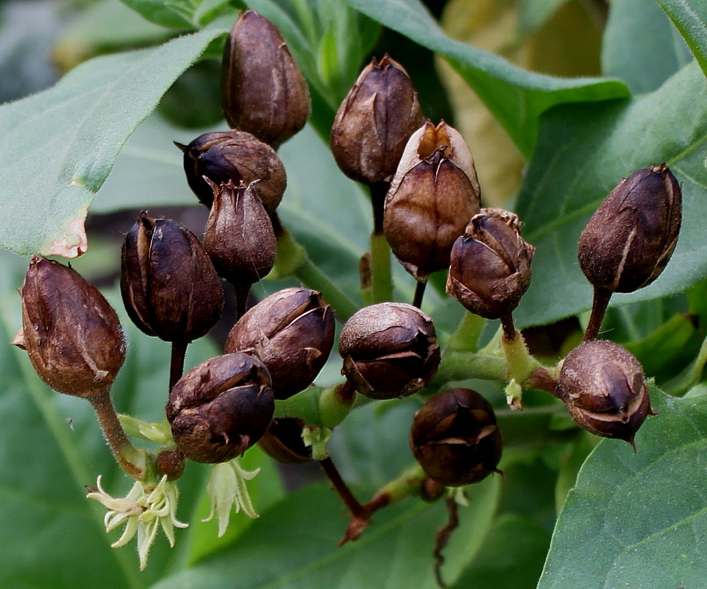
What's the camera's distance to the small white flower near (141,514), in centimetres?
Around 14.0 centimetres
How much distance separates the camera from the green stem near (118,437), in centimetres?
Around 14.1 centimetres
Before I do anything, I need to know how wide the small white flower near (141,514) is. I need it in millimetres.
Around 11 millimetres
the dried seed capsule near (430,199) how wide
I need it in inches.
Around 0.4 inches
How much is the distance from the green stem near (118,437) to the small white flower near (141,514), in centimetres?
Around 0.9 centimetres
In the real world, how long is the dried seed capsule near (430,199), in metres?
Around 0.018 metres
